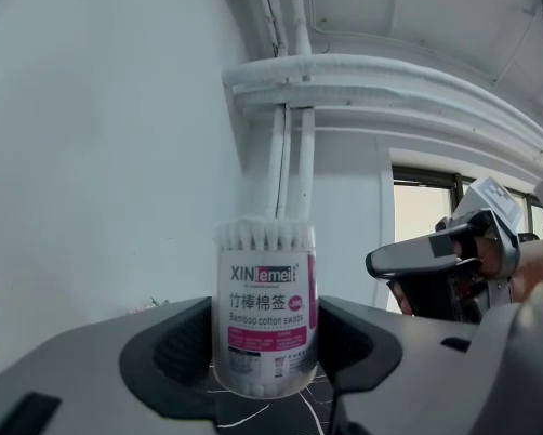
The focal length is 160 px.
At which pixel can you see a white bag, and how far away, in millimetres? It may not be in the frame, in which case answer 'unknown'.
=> unknown
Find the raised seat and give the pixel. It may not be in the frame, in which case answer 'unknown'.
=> unknown
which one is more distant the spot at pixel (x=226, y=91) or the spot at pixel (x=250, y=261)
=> the spot at pixel (x=226, y=91)
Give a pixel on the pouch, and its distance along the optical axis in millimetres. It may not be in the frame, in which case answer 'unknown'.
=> unknown
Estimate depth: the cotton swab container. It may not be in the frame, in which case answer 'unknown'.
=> 76 mm
